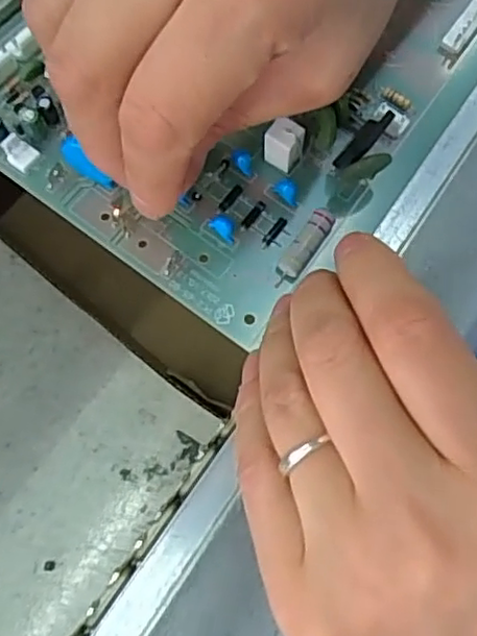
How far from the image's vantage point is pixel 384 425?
0.481 ft

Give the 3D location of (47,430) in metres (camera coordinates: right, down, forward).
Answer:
(-0.078, 0.045, 0.299)

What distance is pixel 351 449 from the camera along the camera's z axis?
15.0cm

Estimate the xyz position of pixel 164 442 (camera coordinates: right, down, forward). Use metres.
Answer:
(-0.030, 0.051, 0.300)

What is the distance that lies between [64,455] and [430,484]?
0.631ft

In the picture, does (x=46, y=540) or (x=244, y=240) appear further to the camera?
(x=46, y=540)

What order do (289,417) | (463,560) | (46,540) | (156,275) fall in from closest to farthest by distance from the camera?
1. (463,560)
2. (289,417)
3. (156,275)
4. (46,540)

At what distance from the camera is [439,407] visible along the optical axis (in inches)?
5.63

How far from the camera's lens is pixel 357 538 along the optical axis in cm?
14.8

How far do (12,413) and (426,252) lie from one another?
0.189 meters

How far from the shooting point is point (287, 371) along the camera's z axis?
167mm

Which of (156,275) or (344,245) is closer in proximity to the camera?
(344,245)

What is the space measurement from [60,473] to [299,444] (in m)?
0.166

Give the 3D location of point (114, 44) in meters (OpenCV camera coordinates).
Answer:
(-0.027, -0.059, 0.141)

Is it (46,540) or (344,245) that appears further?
(46,540)

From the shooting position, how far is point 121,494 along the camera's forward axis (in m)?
0.295

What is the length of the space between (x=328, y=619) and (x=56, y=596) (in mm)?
162

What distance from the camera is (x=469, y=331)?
0.199 meters

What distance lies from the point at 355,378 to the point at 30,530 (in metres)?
0.189

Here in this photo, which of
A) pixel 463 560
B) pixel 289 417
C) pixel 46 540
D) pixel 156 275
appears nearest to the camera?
pixel 463 560

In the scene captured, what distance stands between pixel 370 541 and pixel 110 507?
170 millimetres

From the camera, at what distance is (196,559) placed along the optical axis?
18.2cm

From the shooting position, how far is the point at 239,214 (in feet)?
0.713
